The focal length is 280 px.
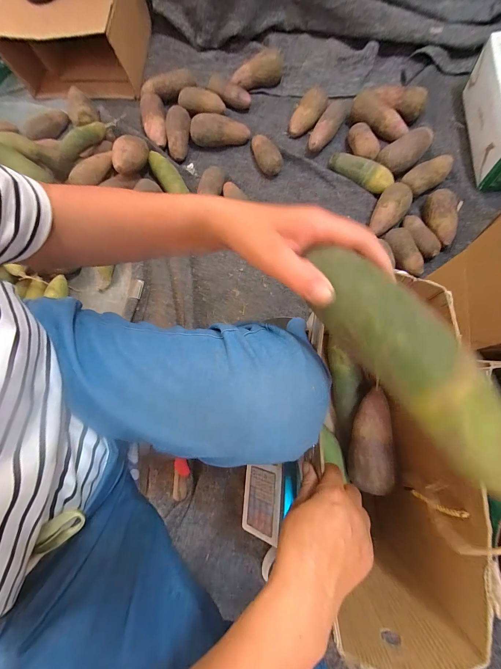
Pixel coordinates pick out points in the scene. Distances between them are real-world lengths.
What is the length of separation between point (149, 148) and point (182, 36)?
0.506 metres

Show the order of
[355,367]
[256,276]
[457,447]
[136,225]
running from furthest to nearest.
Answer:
[256,276] > [355,367] > [136,225] > [457,447]

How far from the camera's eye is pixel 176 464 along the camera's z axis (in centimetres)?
61.9

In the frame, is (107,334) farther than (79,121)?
No

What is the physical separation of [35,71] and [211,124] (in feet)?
1.948

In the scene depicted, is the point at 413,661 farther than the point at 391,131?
No

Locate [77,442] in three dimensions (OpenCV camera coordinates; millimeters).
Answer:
(-180, 113, 294)

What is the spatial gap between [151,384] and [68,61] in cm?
113.8

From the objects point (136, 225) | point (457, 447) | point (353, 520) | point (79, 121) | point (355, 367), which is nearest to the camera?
point (457, 447)

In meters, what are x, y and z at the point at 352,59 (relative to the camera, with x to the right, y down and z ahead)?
(0.321, -0.867, 0.893)

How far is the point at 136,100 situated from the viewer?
0.916m

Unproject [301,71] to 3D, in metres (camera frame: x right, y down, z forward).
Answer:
(0.160, -0.825, 0.886)

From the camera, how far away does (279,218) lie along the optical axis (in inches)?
8.32

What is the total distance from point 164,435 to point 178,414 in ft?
0.084

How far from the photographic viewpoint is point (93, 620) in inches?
10.24

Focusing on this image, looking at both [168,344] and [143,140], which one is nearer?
[168,344]

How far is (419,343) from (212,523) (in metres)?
0.622

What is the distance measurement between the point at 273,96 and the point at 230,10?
0.223 m

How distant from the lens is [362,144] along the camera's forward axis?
2.563 ft

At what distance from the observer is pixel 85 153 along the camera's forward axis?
0.767 meters

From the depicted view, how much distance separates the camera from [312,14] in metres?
0.862

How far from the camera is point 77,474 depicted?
11.50 inches

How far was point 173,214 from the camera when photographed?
24.7cm
